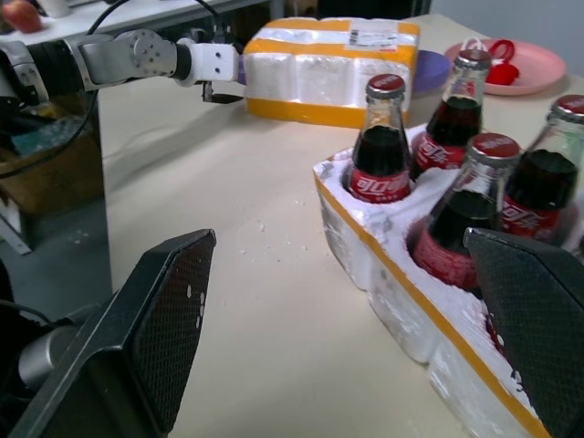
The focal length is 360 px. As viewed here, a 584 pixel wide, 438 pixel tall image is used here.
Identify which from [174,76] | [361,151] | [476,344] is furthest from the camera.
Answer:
[174,76]

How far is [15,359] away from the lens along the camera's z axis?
401 mm

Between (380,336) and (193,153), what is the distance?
1.215 ft

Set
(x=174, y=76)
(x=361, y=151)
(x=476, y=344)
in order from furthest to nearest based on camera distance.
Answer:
(x=174, y=76), (x=361, y=151), (x=476, y=344)

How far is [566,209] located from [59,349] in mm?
541

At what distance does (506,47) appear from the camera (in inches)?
24.01

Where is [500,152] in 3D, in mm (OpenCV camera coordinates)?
(118, -37, 198)

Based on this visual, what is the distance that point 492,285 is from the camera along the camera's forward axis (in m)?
0.09

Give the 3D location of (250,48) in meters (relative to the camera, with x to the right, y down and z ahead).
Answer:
(-0.056, -0.253, 0.531)

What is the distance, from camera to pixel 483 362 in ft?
0.67

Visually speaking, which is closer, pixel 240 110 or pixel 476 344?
pixel 476 344

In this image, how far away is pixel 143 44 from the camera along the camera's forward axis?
1.417 ft

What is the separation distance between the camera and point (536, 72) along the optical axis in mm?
612

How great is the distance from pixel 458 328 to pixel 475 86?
7.88 inches

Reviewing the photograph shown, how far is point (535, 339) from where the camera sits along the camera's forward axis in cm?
7.2

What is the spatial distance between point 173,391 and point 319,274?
30.5cm

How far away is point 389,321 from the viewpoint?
0.998 ft

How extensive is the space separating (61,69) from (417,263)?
417mm

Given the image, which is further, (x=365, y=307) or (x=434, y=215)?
(x=365, y=307)

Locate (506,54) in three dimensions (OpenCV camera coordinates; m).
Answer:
(0.376, -0.284, 0.611)

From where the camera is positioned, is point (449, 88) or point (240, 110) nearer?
point (449, 88)

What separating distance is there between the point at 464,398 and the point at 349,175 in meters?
0.19

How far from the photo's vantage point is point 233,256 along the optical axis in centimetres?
39.4
